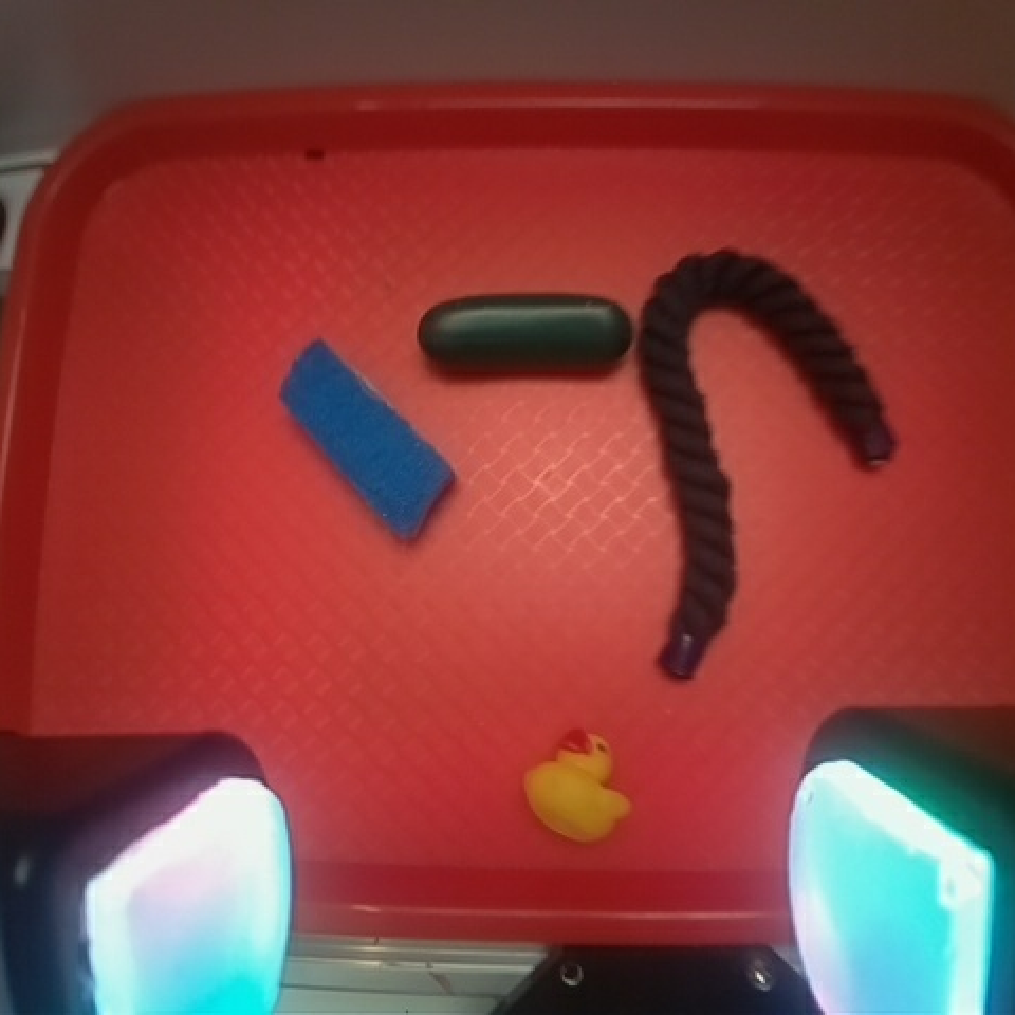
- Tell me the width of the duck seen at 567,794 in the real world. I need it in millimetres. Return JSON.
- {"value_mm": 29}
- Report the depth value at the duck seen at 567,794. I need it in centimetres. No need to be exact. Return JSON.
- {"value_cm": 21}
